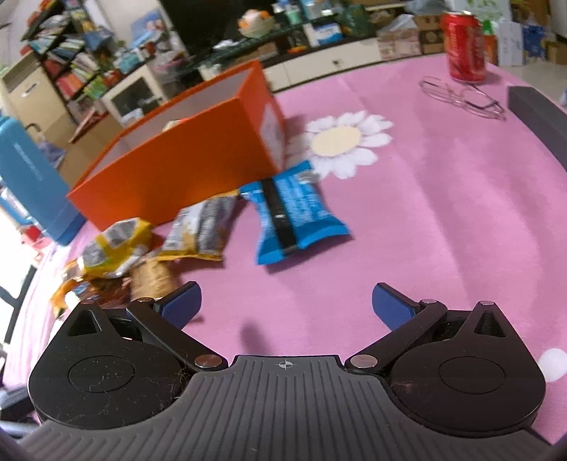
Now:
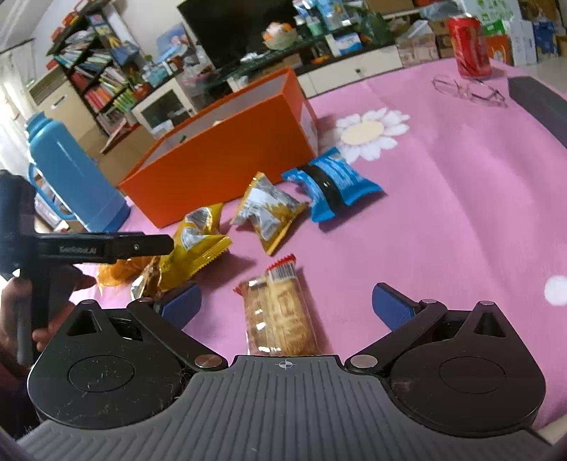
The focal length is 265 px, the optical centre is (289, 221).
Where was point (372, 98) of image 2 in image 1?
[350, 97]
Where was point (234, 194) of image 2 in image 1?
hidden
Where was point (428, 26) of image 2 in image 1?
[413, 20]
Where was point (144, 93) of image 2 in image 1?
[114, 80]
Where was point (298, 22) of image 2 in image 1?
[277, 10]
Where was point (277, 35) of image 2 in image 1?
[253, 23]
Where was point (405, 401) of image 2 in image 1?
on the gripper
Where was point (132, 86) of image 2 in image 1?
[103, 72]
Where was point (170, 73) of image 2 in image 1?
[142, 60]
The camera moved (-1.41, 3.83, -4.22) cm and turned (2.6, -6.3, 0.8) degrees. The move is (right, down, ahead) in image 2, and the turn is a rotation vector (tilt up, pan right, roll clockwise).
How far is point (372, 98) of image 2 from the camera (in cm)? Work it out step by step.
In image 1: (350, 97)
Lens distortion: too large to triangulate
Estimated depth ~ 40.4 cm
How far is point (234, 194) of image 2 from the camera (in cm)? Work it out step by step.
In image 1: hidden, so can't triangulate
Estimated depth ~ 34.2 cm
